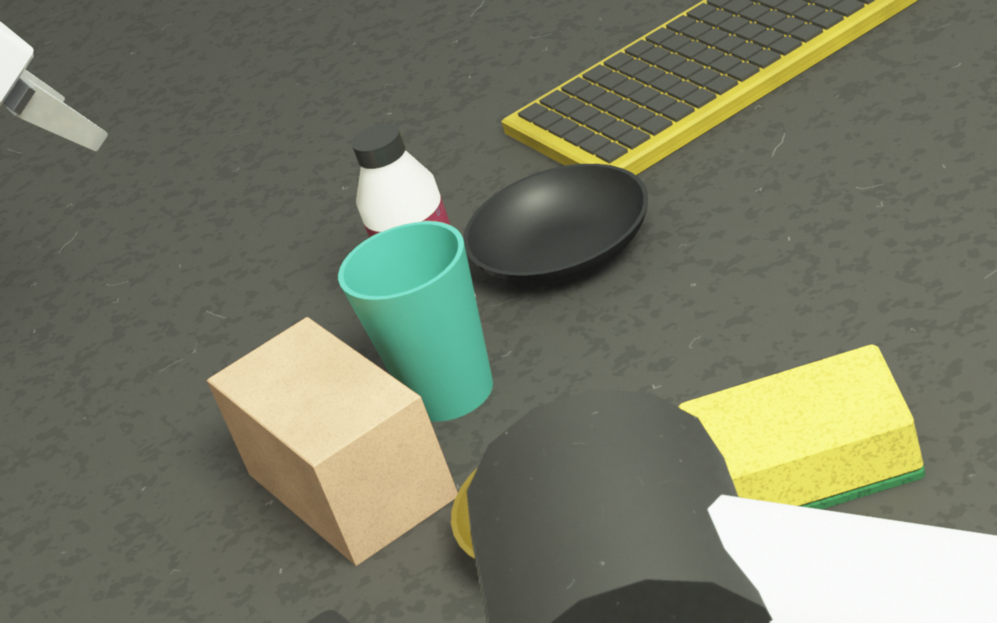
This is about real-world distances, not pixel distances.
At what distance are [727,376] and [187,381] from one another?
36.2cm

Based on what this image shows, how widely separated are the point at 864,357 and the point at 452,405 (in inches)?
9.89

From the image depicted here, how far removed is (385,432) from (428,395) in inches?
3.82

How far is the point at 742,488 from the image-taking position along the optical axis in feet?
3.562

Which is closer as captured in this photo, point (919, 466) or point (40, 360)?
point (919, 466)

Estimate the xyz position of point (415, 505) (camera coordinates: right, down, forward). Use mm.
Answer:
(-46, 106, 1177)

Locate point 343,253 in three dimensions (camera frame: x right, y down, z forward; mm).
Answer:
(-104, -39, 1439)

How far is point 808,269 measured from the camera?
1.274 metres

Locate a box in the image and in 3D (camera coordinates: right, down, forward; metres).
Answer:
[334, 438], at (-0.087, 0.068, 1.143)

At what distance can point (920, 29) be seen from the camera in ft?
4.798

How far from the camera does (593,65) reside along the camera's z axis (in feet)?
5.093

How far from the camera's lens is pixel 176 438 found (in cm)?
131.8

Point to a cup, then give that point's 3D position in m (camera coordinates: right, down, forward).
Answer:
(423, 318), at (-0.042, 0.004, 1.203)

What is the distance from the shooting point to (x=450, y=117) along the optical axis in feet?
5.087

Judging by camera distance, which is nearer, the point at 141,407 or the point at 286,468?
the point at 286,468

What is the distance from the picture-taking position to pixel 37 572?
49.09 inches

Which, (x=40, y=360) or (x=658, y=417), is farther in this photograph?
(x=40, y=360)

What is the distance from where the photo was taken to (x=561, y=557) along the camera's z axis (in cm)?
69.5

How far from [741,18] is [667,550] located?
879 mm
